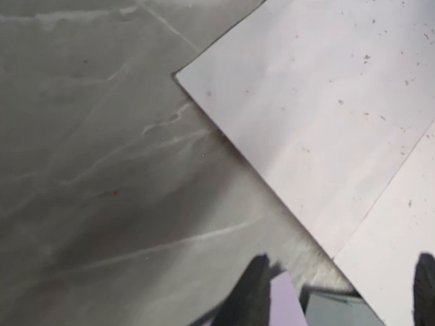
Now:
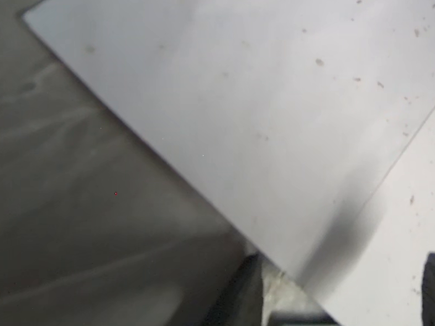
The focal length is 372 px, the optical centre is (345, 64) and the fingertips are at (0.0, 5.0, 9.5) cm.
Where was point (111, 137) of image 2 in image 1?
[216, 148]
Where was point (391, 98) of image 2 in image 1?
[390, 127]
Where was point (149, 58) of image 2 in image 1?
[240, 99]
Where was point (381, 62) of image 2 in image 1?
[382, 102]
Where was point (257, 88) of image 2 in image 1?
[302, 118]
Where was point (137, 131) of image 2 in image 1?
[234, 144]
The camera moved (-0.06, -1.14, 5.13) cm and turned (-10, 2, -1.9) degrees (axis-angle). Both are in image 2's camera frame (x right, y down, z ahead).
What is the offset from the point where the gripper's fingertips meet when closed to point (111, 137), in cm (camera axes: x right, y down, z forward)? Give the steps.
Same point in image 1: (216, 148)
Lens distortion: small
Without the rotation = (216, 148) rotated by (10, -2, 1.9) degrees = (203, 78)
Parallax in x = 203 − 111 = 92 px
Pixels from centre = 203 − 345 = -142 px
Depth = (focal length × move right − pixels from centre × move ahead) ÷ parallax = (372 × (-0.06) − (-142) × 5.13) ÷ 92 = (-22.32 − (-728.46)) ÷ 92 = 706.14 ÷ 92 = 7.7 cm
Right of the camera = (x − centre x) × depth ÷ focal length = (111 − 345) × 7.7 ÷ 372 = -4.8 cm
Down from the camera = (y − centre y) × depth ÷ focal length = (137 − 64) × 7.7 ÷ 372 = 1.5 cm
From the fingertips = (right, down, depth) − fingertips = (-4.8, 1.5, 7.7) − (0.0, 5.0, 9.5) = (-4.8, -3.5, -1.8) cm
Would closing now pinch that exact spot? no
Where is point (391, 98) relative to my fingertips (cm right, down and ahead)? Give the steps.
Same point in image 1: (390, 127)
Lens distortion: small, but non-square pixels can throw off triangulation
Depth ≈ 11.5 cm
Right of the camera = (x − centre x) × depth ÷ focal length = (391 − 345) × 11.5 ÷ 372 = 1.4 cm
Down from the camera = (y − centre y) × depth ÷ focal length = (98 − 64) × 11.5 ÷ 372 = 1.1 cm
From the fingertips = (right, down, depth) − fingertips = (1.4, 1.1, 11.5) − (0.0, 5.0, 9.5) = (1.4, -3.9, 2.0) cm
Would closing now pinch that exact spot? no
